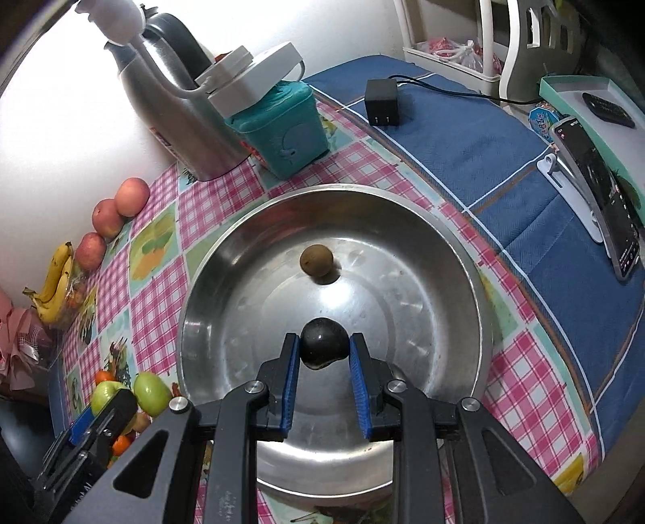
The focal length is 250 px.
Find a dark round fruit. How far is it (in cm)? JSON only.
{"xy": [324, 348], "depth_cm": 11.2}
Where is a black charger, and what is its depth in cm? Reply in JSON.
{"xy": [382, 103], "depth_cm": 21.2}
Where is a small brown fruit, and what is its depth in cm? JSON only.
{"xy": [317, 261], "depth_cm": 17.9}
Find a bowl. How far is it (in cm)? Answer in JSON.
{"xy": [455, 266], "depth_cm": 14.0}
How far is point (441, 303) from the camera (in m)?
0.153
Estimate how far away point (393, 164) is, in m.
0.217
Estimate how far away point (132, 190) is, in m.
0.314
